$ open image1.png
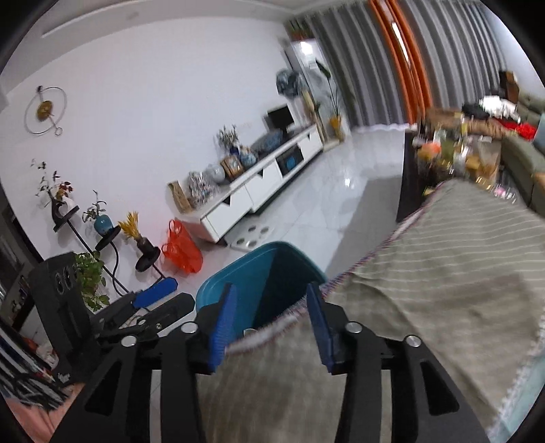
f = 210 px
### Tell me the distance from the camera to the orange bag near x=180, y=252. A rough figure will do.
Approximately 5 ft.

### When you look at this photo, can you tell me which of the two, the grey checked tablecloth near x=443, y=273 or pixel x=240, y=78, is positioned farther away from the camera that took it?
Pixel x=240, y=78.

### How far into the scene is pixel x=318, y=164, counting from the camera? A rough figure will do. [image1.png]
Approximately 8 ft.

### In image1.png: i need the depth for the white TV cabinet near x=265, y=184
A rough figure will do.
Approximately 6 ft.

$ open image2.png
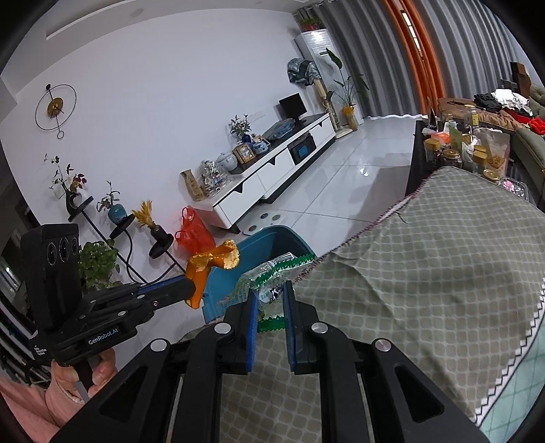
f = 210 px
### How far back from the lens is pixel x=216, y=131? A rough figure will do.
Approximately 6 ft.

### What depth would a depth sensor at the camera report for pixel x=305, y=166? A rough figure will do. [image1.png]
Approximately 8 ft.

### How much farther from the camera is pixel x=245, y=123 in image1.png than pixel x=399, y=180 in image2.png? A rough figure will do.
2 ft.

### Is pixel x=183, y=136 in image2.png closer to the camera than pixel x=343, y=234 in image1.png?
No.

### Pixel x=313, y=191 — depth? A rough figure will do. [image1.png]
Approximately 6 ft.

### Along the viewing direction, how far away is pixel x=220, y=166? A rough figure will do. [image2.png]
Approximately 6 ft.

